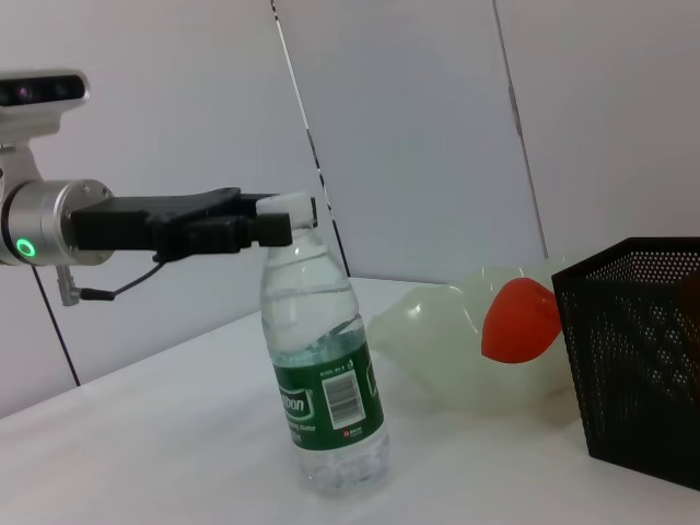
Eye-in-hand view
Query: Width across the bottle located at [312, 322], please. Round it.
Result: Just about 6 centimeters.
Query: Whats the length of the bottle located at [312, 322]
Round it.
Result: around 17 centimeters
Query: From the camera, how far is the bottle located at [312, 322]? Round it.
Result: Approximately 38 centimeters.
